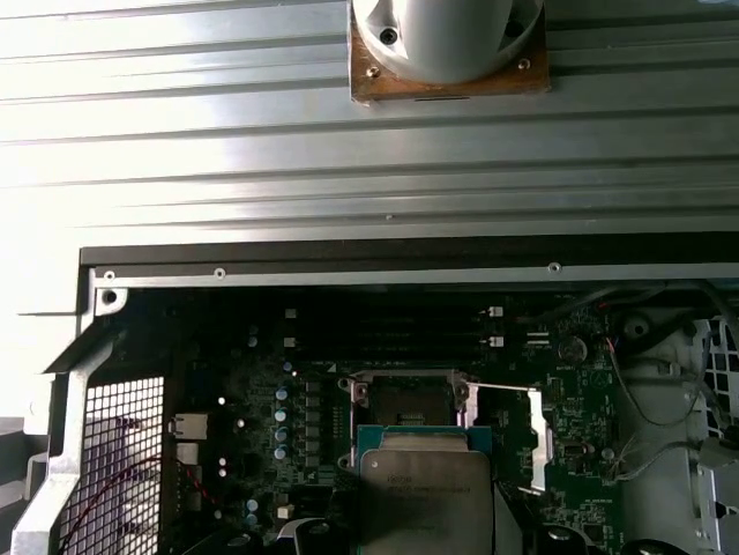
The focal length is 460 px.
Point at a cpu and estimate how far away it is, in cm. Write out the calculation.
Pixel: (424, 498)
Endpoints: (359, 490), (492, 490)
Span in pixels = 492 - 359 = 133 px
True span ~ 4.0 cm
Distance from the camera = focal length * true span / span in pixels = 460 * 4.0 / 133 = 13.8 cm
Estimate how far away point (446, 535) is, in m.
0.13
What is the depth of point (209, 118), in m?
0.39
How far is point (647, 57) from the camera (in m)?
0.36
